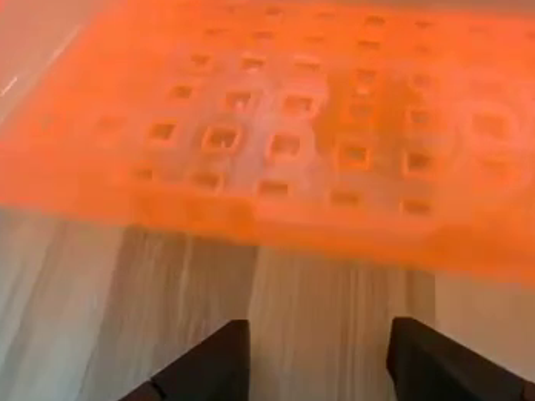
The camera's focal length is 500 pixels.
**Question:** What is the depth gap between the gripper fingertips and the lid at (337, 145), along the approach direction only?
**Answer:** I'd say 45 mm.

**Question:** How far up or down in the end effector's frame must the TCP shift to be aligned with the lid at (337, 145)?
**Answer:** Go 37 mm up.

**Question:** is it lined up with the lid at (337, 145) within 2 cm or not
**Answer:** No.

